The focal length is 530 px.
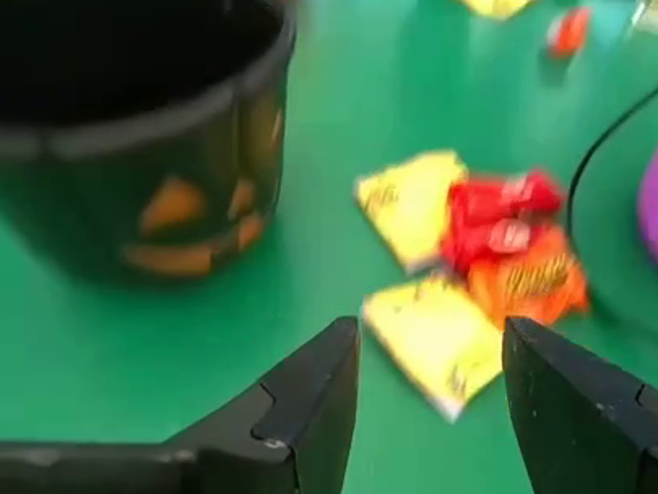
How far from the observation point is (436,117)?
0.415 m

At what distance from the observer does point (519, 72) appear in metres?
0.458

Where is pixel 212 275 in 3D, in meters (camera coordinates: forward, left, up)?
(0.317, 0.069, -0.017)

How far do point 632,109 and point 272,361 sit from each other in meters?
0.367

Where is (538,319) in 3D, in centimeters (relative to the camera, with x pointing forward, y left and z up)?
(28.2, -11.6, -4.0)

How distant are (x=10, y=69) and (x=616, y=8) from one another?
1.832 feet

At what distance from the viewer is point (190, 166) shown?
0.703 feet

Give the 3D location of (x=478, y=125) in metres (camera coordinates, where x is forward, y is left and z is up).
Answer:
(0.411, -0.119, 0.096)

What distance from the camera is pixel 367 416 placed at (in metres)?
0.268

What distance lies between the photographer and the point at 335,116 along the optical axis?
0.410 metres

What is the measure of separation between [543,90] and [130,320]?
375 millimetres

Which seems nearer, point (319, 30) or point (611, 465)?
point (611, 465)

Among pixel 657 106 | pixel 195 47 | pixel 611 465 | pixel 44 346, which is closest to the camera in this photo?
pixel 611 465

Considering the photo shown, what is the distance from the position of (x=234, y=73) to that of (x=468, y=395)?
23.1 centimetres

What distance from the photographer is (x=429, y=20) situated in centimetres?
50.3

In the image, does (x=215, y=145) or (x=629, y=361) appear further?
(x=629, y=361)

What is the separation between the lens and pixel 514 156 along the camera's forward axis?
0.391 m

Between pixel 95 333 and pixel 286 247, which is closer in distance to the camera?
pixel 95 333

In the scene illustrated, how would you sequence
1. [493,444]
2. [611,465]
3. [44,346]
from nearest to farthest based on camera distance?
[611,465]
[493,444]
[44,346]

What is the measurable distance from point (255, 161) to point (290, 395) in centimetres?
18.9

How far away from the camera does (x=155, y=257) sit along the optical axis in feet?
0.846

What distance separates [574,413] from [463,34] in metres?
0.487

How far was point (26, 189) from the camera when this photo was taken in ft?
0.679
